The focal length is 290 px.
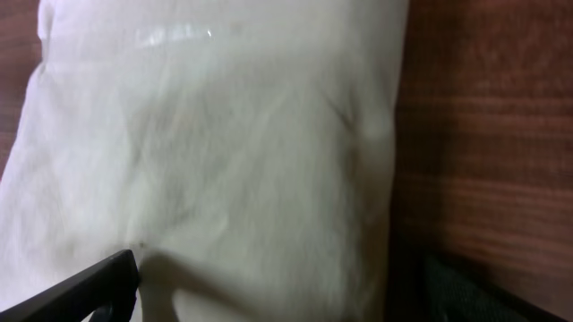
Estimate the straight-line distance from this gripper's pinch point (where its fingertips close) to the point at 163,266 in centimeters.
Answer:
4.0

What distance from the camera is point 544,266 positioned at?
8.8cm

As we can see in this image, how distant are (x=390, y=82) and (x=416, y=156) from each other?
1.18 inches

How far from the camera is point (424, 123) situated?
105 millimetres

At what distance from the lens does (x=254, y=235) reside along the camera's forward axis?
3.41 inches

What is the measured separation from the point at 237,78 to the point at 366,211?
0.191 ft

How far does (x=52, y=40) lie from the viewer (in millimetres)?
135

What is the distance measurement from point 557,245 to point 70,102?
0.185 metres

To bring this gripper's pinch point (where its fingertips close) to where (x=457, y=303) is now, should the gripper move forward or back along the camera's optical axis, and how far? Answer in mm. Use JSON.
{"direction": "back", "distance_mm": 18}

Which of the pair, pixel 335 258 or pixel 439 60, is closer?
pixel 335 258

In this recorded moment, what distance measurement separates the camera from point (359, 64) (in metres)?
0.086

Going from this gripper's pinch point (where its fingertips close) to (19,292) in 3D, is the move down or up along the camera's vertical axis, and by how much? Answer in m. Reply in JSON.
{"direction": "down", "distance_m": 0.018}

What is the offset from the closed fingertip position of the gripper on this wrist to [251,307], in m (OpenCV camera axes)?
(-0.009, 0.008, -0.011)

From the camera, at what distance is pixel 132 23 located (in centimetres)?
11.5

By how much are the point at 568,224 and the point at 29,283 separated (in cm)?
19.1

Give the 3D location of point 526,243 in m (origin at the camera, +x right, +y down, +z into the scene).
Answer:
(0.076, 0.026, 0.090)

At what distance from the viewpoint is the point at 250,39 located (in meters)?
0.095

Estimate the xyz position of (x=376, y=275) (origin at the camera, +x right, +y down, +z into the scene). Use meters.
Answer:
(0.027, 0.034, 0.085)

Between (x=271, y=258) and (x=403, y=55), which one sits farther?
(x=403, y=55)

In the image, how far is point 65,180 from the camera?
0.117m

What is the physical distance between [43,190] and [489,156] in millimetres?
172

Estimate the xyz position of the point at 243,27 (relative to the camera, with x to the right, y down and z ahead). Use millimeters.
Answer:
(-14, -44, 96)

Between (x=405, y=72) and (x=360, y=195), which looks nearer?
(x=360, y=195)

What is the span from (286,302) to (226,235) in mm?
26

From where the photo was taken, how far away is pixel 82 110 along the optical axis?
0.119 meters
